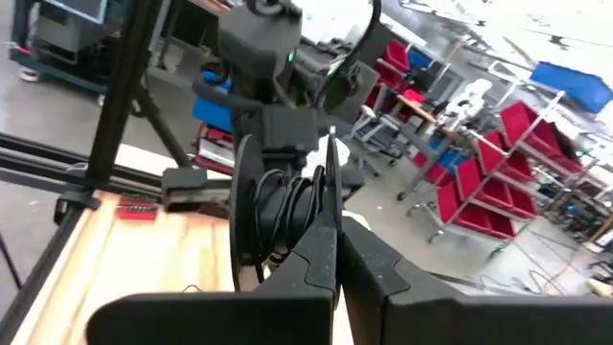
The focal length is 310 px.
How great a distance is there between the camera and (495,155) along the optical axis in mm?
2863

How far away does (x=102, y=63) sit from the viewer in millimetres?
2226

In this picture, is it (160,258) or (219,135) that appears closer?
(160,258)

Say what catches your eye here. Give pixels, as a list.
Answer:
- cord (282, 208)

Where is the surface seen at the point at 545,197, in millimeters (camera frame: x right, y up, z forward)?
(2546, -253, 3288)

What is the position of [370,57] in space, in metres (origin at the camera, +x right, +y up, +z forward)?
(0.892, 1.678, 4.425)

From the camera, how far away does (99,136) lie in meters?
0.539

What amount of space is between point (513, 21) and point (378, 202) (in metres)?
3.325

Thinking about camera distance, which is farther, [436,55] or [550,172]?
[436,55]

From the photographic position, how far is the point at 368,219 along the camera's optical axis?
2.878 metres

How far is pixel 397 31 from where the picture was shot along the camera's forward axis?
4.951 m

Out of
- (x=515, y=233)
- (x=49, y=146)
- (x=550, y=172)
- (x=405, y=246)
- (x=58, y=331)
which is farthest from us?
(x=515, y=233)

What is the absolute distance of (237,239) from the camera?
0.353 feet

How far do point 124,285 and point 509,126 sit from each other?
327.6cm

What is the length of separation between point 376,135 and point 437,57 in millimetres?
2123

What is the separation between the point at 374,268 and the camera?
0.068 metres

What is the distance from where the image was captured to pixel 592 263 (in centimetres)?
465.2

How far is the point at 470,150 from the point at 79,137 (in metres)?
3.350
